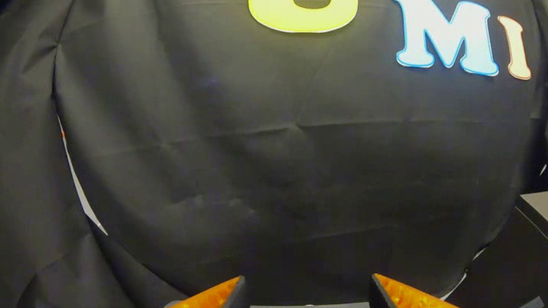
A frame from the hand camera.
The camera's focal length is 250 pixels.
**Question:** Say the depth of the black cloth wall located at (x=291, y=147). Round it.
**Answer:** The camera is 62 cm from the black cloth wall located at (x=291, y=147).

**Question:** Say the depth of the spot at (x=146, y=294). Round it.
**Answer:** The camera is 58 cm from the spot at (x=146, y=294).

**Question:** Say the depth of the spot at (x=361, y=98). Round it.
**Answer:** The camera is 59 cm from the spot at (x=361, y=98).

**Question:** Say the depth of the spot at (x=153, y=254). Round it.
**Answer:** The camera is 61 cm from the spot at (x=153, y=254).

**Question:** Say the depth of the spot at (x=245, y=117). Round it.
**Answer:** The camera is 59 cm from the spot at (x=245, y=117).

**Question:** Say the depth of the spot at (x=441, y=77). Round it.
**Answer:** The camera is 56 cm from the spot at (x=441, y=77).

